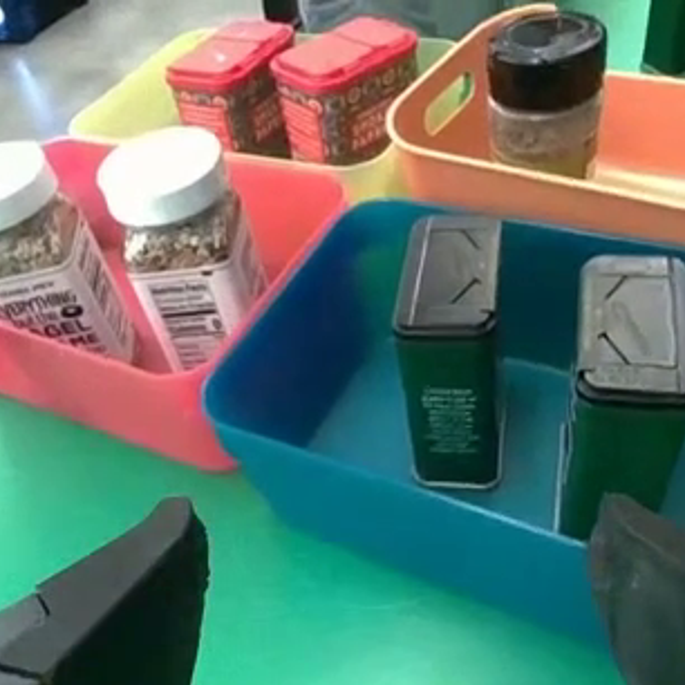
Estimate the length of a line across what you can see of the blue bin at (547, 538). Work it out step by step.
Real size ≈ 13.7 cm
Opposite edges: (510, 612), (572, 232)
Apparent size = √((572 - 510)² + (612 - 232)²) = 385 px
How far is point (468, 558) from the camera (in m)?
0.221
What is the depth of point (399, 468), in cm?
28.9
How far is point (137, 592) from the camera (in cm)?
7.6
